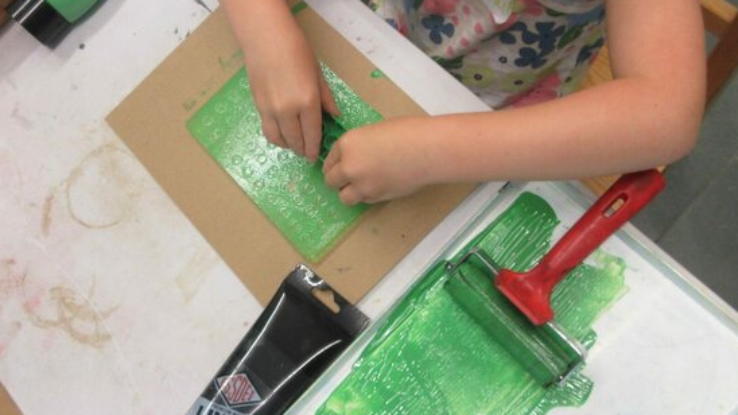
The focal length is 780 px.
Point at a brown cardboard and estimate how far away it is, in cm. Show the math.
Position in the image: (220, 192)
Edges: (142, 84), (406, 253)
Size in the image = √((406 - 142)² + (253 - 84)²) = 313 px
Real size ≈ 26.3 cm
Depth = focal length · real size / size in the image = 780 · 26.3 / 313 = 65.5 cm
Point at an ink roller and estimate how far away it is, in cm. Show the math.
Position in the image: (536, 284)
Edges: (496, 338), (649, 171)
Size in the image = √((649 - 496)² + (338 - 171)²) = 226 px
Real size ≈ 15.7 cm
Depth = focal length · real size / size in the image = 780 · 15.7 / 226 = 54.2 cm
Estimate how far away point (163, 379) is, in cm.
63.1
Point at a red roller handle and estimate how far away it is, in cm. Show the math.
Position in the image: (578, 244)
Edges: (515, 305), (656, 170)
Size in the image = √((656 - 515)² + (305 - 170)²) = 195 px
Real size ≈ 13.4 cm
Depth = focal length · real size / size in the image = 780 · 13.4 / 195 = 53.6 cm
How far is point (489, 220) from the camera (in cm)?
60.0
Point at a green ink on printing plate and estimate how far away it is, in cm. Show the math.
Position in the image: (279, 166)
Edges: (216, 93), (342, 233)
Size in the image = √((342 - 216)² + (233 - 93)²) = 188 px
Real size ≈ 15.7 cm
Depth = focal length · real size / size in the image = 780 · 15.7 / 188 = 65.1 cm
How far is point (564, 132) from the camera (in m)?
0.552
